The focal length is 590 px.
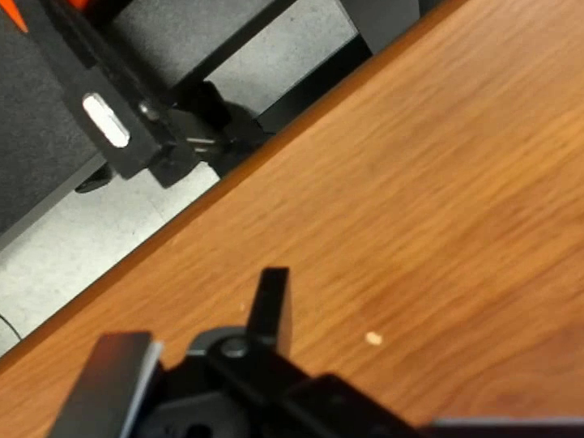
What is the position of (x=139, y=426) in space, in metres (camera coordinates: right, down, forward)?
(-0.024, 0.033, 0.097)

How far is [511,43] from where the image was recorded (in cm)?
18.1

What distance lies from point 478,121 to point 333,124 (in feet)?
0.156

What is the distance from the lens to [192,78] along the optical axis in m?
0.215

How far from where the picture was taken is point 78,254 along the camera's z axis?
1.183 meters

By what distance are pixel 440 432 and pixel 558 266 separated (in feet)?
0.385

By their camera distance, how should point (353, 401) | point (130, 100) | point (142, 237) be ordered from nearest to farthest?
point (353, 401), point (130, 100), point (142, 237)

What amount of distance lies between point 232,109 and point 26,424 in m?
0.147

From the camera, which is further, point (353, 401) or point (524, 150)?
point (524, 150)

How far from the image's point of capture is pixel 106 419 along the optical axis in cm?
9.6

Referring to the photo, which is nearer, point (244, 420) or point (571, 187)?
point (244, 420)

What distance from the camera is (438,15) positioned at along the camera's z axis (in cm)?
18.7

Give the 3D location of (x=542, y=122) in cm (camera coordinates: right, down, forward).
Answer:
(8.0, -3.1, 18.2)

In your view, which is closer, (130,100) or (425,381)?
(130,100)

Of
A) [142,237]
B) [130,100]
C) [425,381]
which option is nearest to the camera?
[130,100]

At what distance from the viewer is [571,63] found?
178 millimetres

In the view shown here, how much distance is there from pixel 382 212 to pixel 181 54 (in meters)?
0.089

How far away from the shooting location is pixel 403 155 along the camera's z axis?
0.637ft

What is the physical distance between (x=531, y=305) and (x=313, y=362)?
0.257ft

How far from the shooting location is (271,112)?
3.345 ft

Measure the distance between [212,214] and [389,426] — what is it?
0.451 ft

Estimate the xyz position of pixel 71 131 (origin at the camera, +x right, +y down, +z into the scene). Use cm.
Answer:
(-8.0, -3.2, 22.9)

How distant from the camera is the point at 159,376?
0.111 m
